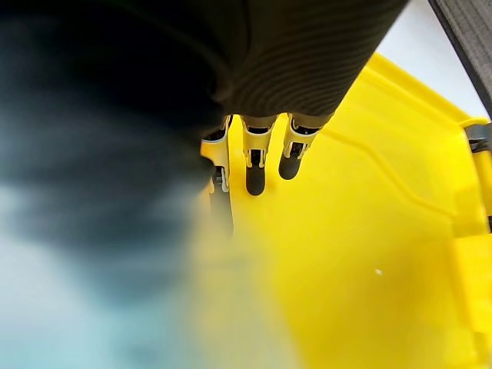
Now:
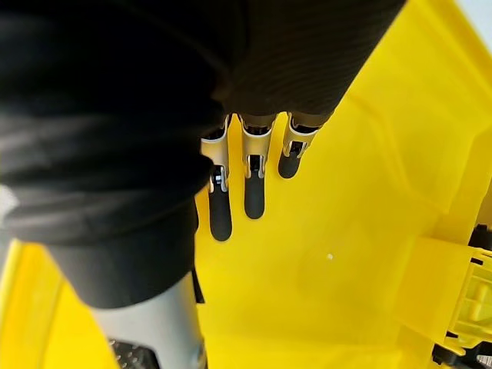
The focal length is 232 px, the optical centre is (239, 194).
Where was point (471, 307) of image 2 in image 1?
out of view
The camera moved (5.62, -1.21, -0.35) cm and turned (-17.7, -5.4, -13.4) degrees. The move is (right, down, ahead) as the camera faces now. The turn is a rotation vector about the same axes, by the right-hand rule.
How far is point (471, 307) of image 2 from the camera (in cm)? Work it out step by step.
Match in image 1: out of view, so can't triangulate
Depth ≈ 21.4 cm
